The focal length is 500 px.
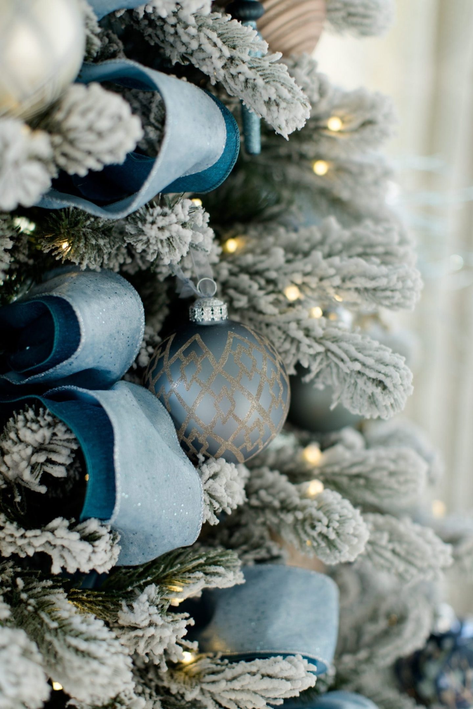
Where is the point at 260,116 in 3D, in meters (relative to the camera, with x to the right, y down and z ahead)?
(0.02, -0.16, 0.33)

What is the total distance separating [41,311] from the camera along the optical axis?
35 cm

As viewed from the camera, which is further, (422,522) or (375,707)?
(422,522)

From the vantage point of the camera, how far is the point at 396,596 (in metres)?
0.71

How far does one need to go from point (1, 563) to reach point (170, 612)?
0.13 metres

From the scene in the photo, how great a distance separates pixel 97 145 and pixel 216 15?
0.17 m

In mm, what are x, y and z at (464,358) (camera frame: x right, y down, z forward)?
(536, 10, 1179)

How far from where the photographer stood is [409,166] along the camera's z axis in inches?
34.7

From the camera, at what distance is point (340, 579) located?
0.70 m

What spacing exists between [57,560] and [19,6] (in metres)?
0.29

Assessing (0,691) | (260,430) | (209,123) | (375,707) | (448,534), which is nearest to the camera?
(0,691)

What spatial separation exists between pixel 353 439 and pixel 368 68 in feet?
2.76

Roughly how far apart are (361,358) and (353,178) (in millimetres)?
248

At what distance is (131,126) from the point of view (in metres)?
0.23

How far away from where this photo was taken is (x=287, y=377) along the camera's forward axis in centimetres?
41

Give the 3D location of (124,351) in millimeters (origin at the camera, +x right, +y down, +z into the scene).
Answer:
(-79, -2, 355)

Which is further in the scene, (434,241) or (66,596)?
(434,241)

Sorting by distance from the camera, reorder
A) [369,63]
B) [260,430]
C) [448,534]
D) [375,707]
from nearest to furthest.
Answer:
[260,430] → [375,707] → [448,534] → [369,63]

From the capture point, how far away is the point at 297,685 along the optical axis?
0.34 metres

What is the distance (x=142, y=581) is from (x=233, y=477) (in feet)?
0.31

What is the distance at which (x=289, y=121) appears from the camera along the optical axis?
12.3 inches

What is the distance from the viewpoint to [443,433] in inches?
47.6

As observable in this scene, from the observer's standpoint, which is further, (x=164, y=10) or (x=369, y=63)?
(x=369, y=63)
